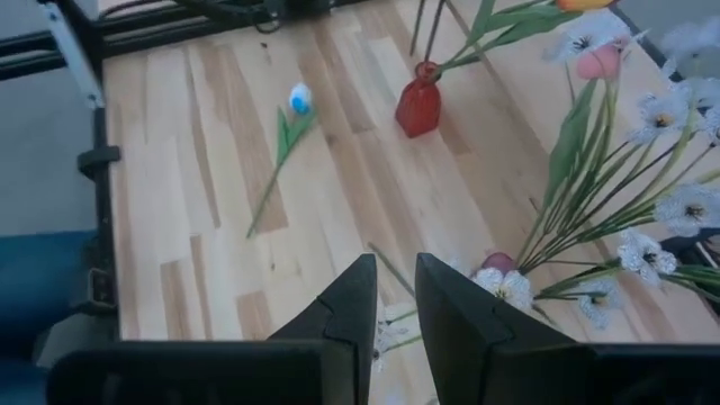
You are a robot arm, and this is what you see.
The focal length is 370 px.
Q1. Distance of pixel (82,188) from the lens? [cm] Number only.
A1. 146.8

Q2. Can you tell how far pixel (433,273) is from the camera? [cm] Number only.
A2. 8.9

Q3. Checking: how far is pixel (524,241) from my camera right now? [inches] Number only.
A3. 19.7

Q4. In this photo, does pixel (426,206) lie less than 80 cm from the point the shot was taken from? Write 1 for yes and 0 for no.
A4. 1

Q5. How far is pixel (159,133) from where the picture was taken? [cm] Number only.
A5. 56.6

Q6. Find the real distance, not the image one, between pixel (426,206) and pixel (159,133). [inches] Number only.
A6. 16.8

